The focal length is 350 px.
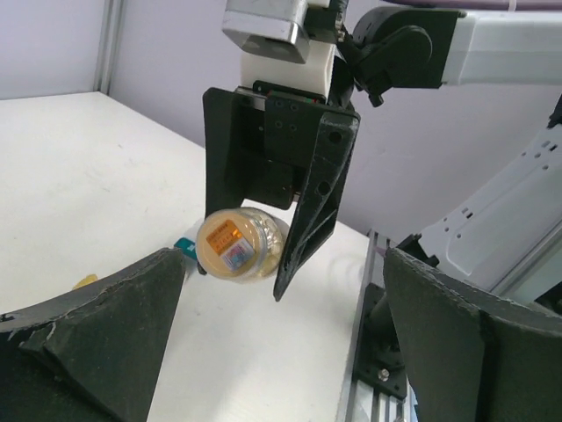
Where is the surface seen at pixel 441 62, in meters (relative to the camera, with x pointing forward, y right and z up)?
(0.270, 0.126, 0.120)

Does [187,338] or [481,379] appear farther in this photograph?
[187,338]

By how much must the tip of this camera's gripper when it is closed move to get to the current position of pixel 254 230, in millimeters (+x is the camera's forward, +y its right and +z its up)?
(43, -15, 9)

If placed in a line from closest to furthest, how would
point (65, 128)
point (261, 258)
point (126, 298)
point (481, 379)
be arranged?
point (481, 379) < point (126, 298) < point (261, 258) < point (65, 128)

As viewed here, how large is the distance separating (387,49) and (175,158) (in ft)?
1.667

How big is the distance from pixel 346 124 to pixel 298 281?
35.3 cm

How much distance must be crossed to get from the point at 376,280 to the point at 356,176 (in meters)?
0.236

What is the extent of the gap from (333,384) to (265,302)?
5.04 inches

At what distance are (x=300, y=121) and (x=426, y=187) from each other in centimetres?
56.0

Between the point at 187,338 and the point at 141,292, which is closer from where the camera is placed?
the point at 141,292

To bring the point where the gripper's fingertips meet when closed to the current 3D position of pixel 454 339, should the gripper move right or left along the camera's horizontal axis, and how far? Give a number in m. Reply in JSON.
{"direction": "right", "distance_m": 0.043}

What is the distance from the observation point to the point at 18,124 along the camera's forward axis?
56.0 centimetres

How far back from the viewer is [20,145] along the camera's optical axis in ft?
1.698

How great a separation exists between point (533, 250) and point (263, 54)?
693 mm

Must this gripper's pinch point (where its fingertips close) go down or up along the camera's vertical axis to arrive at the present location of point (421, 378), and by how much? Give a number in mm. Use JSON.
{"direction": "down", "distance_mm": 33}

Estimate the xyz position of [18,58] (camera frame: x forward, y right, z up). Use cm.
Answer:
(61.6, -47.5, 28.2)

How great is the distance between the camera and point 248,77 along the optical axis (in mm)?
226

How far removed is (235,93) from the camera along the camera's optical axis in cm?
21.8

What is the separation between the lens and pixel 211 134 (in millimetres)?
228

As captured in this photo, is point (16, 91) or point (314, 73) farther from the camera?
point (16, 91)

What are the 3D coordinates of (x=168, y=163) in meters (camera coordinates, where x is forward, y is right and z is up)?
(0.650, -0.214, 0.097)

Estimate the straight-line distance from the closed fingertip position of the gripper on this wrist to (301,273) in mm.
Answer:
394

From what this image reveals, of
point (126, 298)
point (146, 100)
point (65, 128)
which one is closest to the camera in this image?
point (126, 298)

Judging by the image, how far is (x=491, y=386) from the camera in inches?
2.77

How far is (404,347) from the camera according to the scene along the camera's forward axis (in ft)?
0.401

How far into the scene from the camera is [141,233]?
0.468 m

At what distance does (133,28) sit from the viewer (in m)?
0.760
